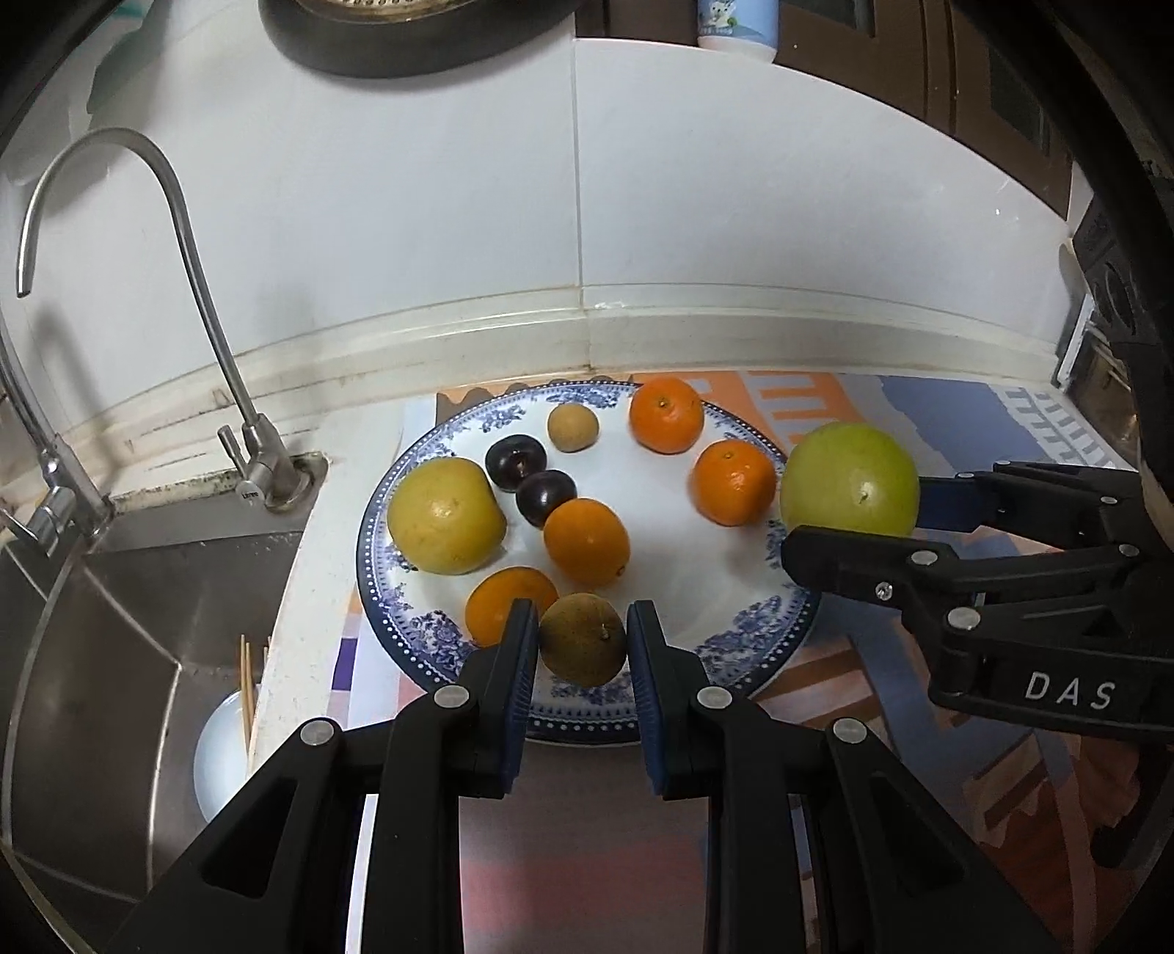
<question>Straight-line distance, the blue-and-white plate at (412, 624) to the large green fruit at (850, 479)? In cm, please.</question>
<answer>roughly 16.2 cm</answer>
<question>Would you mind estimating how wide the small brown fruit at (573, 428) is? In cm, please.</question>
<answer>roughly 2.9 cm</answer>
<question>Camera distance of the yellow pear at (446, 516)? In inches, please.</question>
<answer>roughly 6.6 in</answer>
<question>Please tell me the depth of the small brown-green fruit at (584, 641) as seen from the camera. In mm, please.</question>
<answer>roughly 116 mm</answer>
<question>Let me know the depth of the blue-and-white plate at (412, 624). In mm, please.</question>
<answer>roughly 163 mm</answer>
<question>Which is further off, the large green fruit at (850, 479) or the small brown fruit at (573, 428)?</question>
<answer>the small brown fruit</answer>
